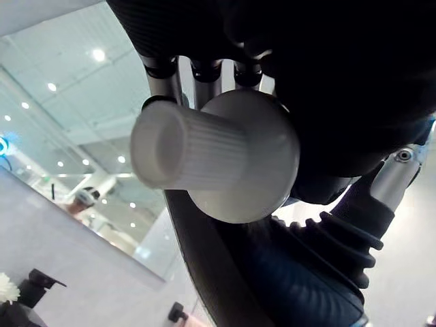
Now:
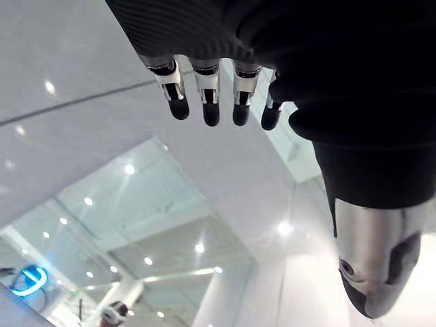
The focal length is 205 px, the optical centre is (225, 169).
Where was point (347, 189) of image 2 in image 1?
on the gripper
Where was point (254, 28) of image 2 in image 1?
on the gripper
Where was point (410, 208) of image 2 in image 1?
on the gripper
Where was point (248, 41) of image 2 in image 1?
on the gripper
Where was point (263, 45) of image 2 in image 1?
on the gripper
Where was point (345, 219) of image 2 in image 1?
on the gripper
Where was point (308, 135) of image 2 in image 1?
on the gripper
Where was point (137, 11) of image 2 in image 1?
on the gripper
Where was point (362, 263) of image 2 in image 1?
moved
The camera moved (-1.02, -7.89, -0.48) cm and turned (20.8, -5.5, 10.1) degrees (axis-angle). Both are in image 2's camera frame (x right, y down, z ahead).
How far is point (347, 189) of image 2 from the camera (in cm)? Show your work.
Same point in image 1: it moves with the camera, so can't triangulate
Estimated depth ≈ 6.6 cm
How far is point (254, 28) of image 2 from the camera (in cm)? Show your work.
Same point in image 1: it moves with the camera, so can't triangulate
Estimated depth ≈ 5.1 cm
